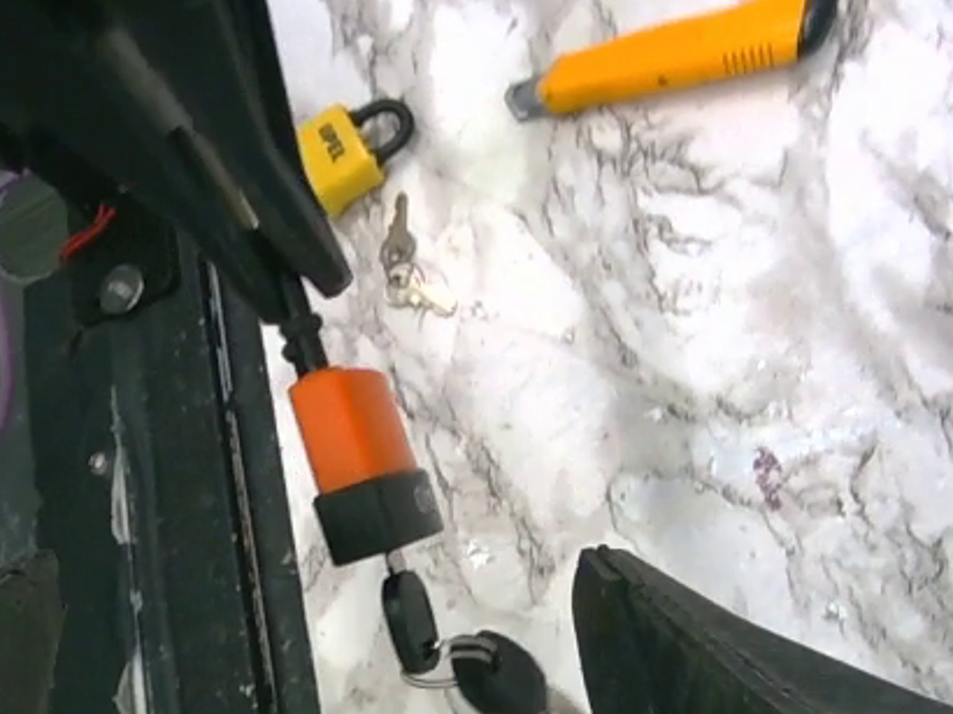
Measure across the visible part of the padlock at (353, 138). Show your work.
Actual size ≈ 4.4 cm
Opposite edges: (333, 108), (380, 179)
Size in pixels = sqrt((380 - 333)^2 + (179 - 108)^2) = 85 px
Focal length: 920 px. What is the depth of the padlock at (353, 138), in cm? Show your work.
Depth = focal length * actual size / size in pixels = 920 * 4.4 / 85 = 47.6 cm
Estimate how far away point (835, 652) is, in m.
0.327
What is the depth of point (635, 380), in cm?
38.4
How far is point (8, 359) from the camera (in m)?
0.541
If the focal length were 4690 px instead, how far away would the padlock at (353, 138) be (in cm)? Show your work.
Depth = focal length * actual size / size in pixels = 4690 * 4.4 / 85 = 242.8 cm
